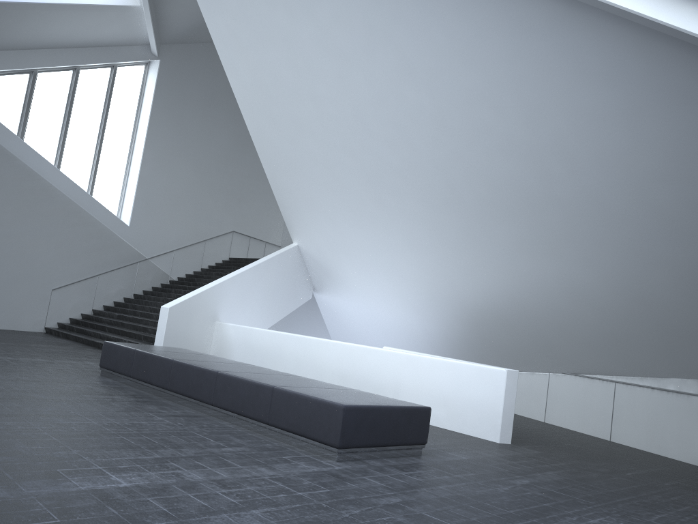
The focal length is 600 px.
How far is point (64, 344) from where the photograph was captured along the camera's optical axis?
14859mm

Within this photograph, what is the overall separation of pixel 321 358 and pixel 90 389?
465 centimetres

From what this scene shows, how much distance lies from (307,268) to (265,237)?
308 inches

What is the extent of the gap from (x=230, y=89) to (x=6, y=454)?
21155 mm

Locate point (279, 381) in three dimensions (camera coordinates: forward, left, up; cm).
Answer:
(751, 87, -149)

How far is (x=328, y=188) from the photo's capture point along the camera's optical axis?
14.7 m

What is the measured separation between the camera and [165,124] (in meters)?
21.2

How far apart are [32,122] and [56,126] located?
778 mm

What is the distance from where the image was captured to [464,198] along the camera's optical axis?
36.5 ft

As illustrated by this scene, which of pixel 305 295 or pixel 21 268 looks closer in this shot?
pixel 21 268

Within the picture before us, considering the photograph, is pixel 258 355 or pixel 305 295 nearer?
pixel 258 355

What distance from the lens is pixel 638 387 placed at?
10896mm

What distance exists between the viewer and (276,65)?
12722 millimetres

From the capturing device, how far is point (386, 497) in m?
5.02

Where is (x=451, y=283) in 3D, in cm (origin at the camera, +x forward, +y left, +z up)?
(1348, -229, -48)

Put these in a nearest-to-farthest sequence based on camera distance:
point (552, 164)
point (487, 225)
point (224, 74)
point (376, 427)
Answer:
point (376, 427) → point (552, 164) → point (487, 225) → point (224, 74)

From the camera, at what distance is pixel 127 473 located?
4631 mm

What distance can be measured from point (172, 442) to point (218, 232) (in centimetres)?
1865

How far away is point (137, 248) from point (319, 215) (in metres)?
7.84

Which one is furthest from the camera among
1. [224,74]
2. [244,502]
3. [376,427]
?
[224,74]

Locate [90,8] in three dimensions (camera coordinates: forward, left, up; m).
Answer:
(16.47, 7.03, 6.90)

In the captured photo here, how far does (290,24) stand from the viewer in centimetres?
1143

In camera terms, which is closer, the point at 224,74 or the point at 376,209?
the point at 376,209
